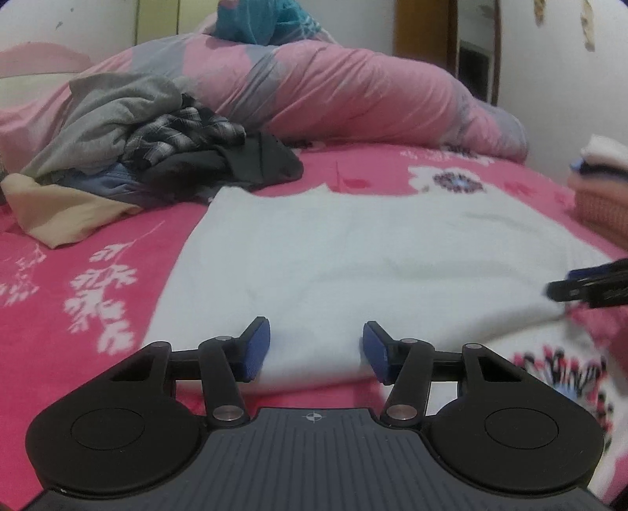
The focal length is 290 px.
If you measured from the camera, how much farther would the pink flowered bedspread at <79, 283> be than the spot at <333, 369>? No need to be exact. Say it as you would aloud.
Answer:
Six centimetres
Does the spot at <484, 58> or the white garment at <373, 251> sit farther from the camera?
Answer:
The spot at <484, 58>
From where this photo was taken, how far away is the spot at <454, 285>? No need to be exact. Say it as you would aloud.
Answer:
Twenty centimetres
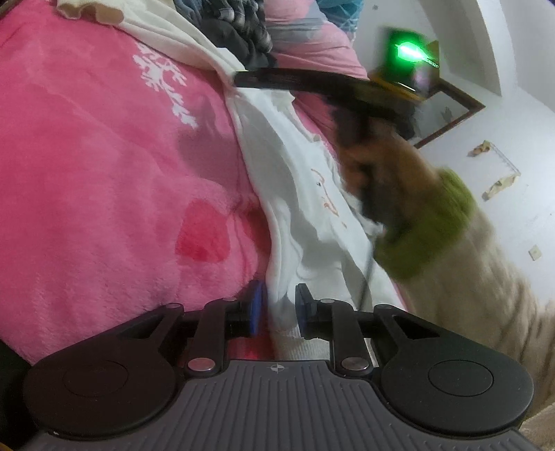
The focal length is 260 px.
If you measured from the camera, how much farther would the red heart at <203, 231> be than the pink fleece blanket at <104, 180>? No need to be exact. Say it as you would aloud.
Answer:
Four centimetres
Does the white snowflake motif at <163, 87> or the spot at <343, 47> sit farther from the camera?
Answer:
The spot at <343, 47>
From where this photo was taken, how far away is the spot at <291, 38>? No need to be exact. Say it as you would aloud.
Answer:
Fifty-five centimetres
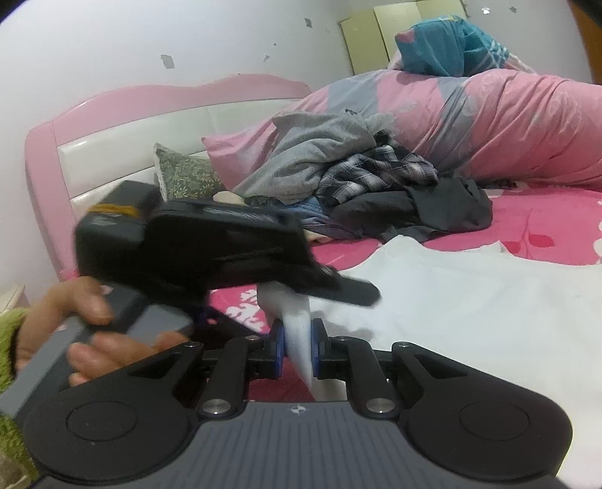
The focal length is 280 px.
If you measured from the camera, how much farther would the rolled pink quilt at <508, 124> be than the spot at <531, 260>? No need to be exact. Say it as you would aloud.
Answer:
Sixteen centimetres
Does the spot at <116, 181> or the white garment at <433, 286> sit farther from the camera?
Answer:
The spot at <116, 181>
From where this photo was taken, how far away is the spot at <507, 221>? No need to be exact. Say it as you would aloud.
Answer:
Thirty-seven centimetres
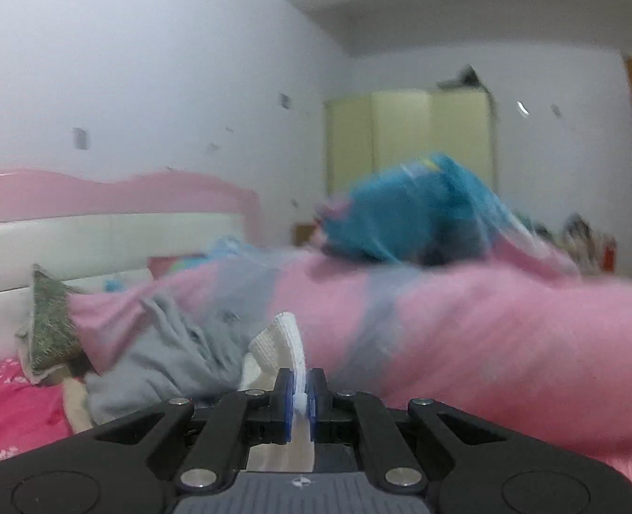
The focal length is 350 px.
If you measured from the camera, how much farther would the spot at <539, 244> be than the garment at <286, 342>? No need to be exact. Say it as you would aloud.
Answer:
Forty-nine centimetres
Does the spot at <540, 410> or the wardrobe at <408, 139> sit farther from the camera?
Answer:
The wardrobe at <408, 139>
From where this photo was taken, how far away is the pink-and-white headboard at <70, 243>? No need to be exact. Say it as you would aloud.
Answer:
Eighty-six centimetres
